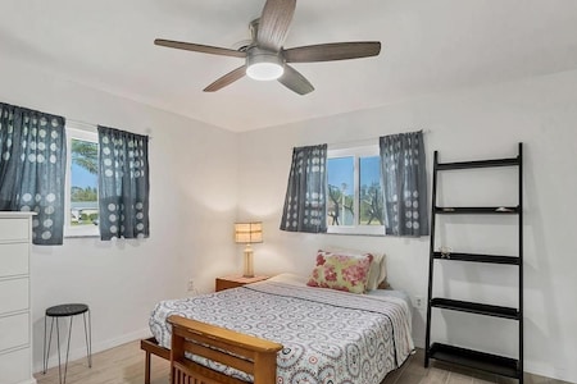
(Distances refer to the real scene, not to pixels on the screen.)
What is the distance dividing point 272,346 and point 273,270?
2606 mm

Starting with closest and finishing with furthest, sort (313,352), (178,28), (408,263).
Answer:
(313,352) < (178,28) < (408,263)

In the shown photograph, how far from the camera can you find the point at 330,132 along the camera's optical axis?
4.16 meters

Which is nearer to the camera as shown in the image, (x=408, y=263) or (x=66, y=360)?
(x=66, y=360)

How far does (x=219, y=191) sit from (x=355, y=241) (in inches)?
71.2

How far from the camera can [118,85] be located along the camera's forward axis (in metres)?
3.12

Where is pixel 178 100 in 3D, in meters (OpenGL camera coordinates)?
(-1.14, 0.93, -3.57)

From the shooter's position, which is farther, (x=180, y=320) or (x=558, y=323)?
(x=558, y=323)

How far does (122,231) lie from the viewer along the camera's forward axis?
324cm

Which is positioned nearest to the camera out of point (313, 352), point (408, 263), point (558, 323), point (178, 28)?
point (313, 352)

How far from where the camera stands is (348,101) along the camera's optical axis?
3.75m

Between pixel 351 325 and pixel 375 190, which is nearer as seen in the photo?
pixel 351 325

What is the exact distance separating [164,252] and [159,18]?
2398 mm

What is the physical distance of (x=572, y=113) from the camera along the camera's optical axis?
3.10 metres

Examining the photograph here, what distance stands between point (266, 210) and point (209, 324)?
2.44 meters

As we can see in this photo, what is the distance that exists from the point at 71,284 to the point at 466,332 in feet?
11.7

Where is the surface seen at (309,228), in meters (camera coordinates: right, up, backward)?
(0.22, -0.44, -4.09)

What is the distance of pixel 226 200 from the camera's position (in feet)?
15.0

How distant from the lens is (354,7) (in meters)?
2.16

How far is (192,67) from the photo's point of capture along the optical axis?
282cm

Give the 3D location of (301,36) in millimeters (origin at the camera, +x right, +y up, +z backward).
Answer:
(70, 1028, -2463)

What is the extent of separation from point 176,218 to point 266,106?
5.22 ft

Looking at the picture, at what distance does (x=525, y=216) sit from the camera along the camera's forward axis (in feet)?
10.4
